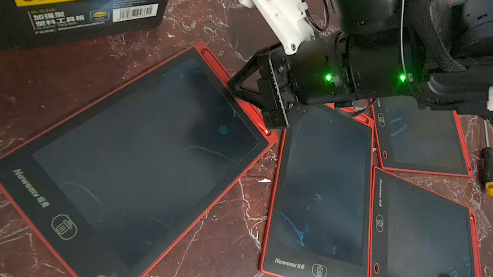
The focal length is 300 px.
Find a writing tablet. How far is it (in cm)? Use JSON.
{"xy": [112, 182], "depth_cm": 27.0}
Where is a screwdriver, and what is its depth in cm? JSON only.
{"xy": [490, 177], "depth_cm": 54.0}
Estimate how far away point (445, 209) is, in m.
0.476
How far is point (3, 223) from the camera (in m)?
0.230
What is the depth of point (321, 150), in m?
0.395
